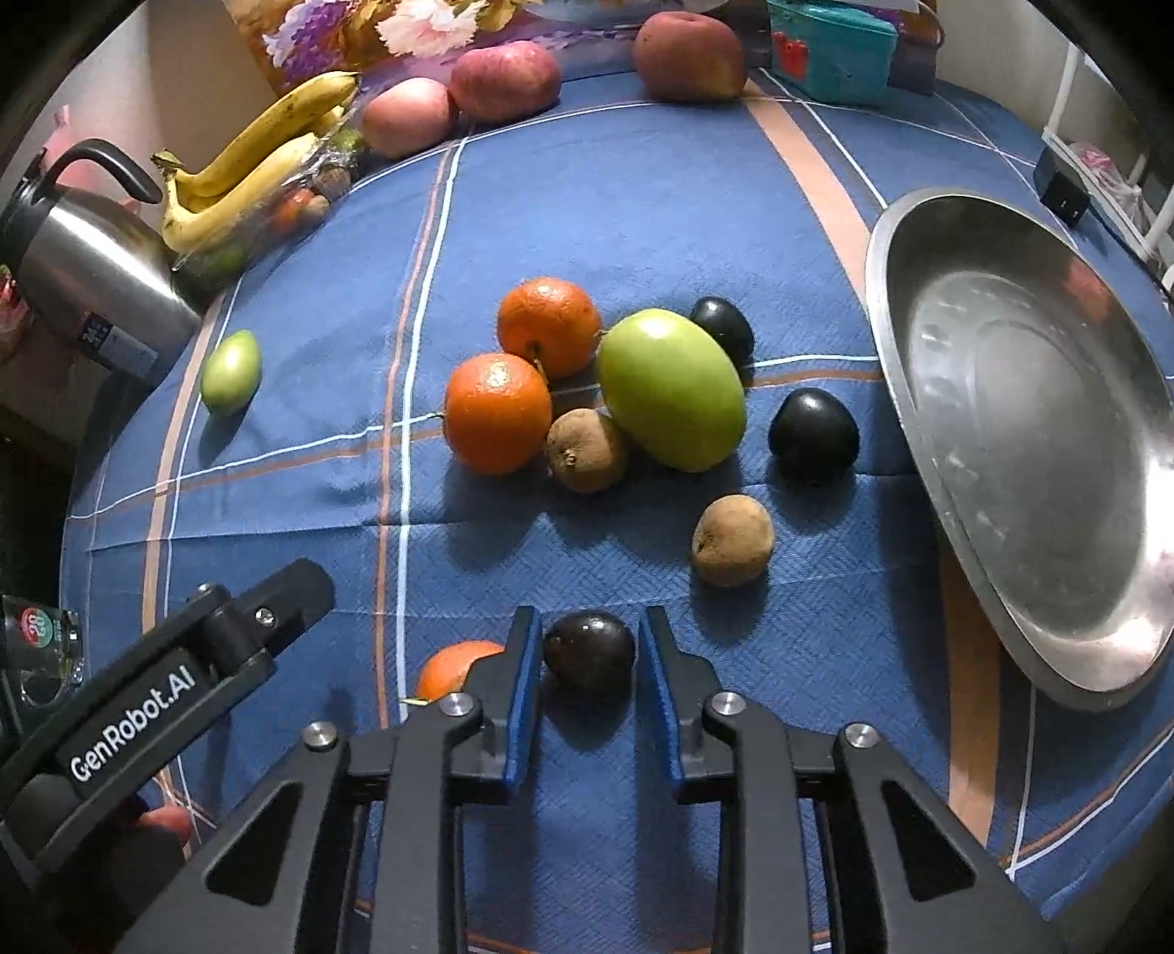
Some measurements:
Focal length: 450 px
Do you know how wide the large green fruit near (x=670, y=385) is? about 5.0 cm
